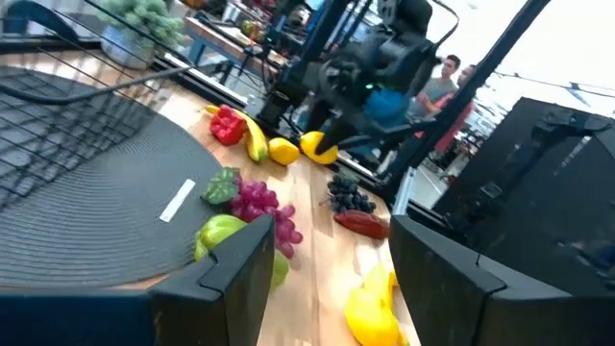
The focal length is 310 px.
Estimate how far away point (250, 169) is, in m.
0.548
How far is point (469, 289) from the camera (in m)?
0.063
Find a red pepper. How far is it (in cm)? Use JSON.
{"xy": [227, 125], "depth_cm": 57.1}
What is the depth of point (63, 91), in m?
0.418
